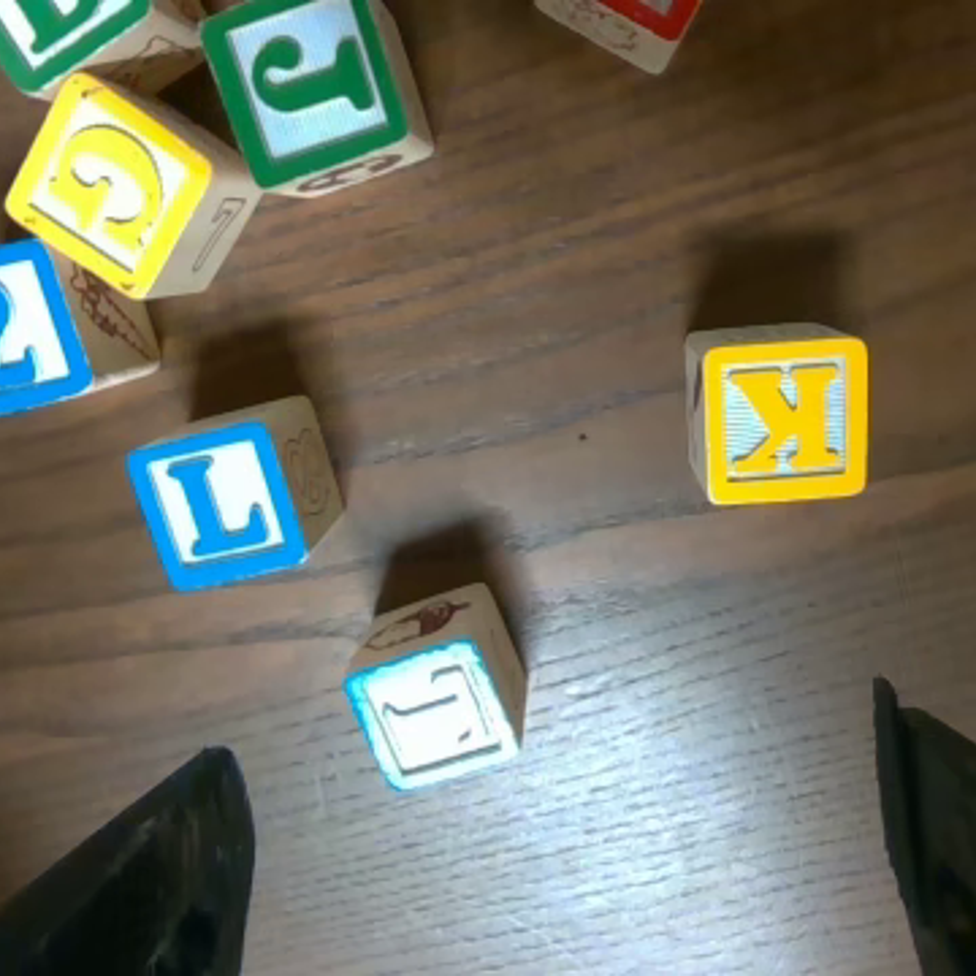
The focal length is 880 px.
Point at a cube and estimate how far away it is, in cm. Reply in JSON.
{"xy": [774, 375], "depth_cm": 16.2}
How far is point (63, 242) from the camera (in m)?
0.161
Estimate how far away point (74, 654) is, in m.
0.217
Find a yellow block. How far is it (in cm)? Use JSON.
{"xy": [109, 185], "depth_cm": 15.8}
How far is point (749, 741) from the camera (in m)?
0.216
